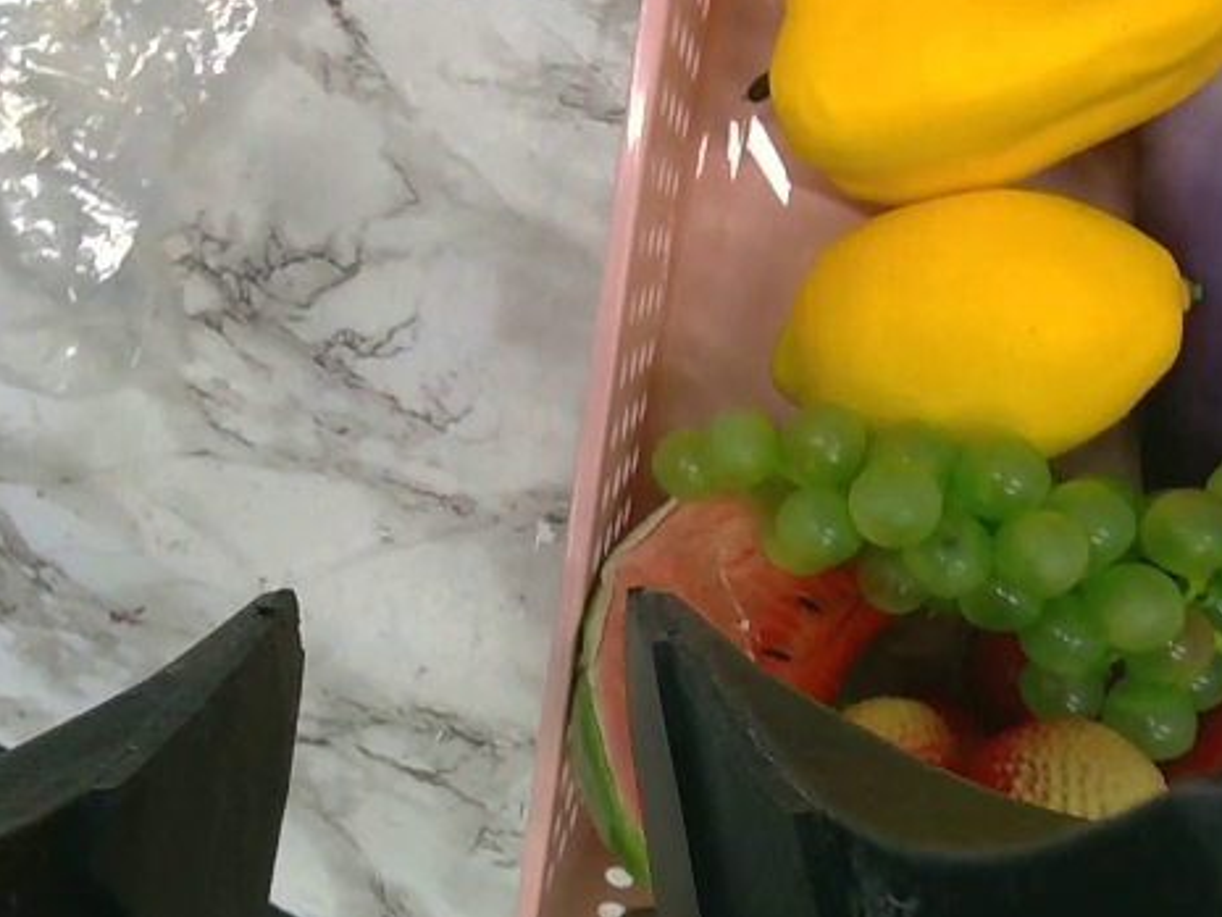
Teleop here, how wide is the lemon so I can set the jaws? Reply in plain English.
Just about 5.5 cm.
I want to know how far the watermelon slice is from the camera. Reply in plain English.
Roughly 24.3 cm.
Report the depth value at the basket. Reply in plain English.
Roughly 28.8 cm from the viewpoint.
